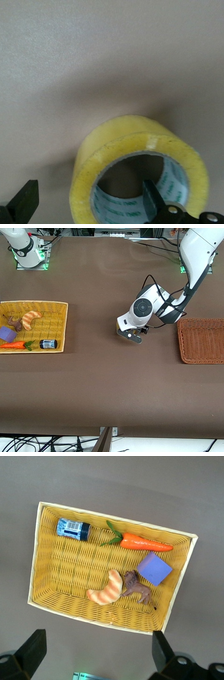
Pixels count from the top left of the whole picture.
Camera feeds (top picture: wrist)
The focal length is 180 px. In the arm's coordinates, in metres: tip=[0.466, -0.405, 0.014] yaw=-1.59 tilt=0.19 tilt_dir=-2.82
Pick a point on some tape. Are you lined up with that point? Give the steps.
Tape: pixel (138, 151)
Where the gripper would land: (90, 184)
Offset right in the picture ≈ 0.034 m
Offset up in the picture ≈ 0.046 m
Picture right, in the arm's axes = (cos(yaw), sin(yaw)) = (cos(-1.59), sin(-1.59)) = (-0.019, -1.000)
Picture up, in the arm's axes = (-sin(yaw), cos(yaw)) = (1.000, -0.019)
Move = offset right × picture right + offset up × picture up = 0.034 × (-0.019, -1.000) + 0.046 × (1.000, -0.019) = (0.045, -0.035) m
Target = tip + move = (0.466, -0.405) + (0.045, -0.035) = (0.511, -0.440) m
Distance to move = √(0.045² + (-0.035)²) = 0.057 m
Lined up (within 0.02 m)? 0.057 ≥ 0.02, so no
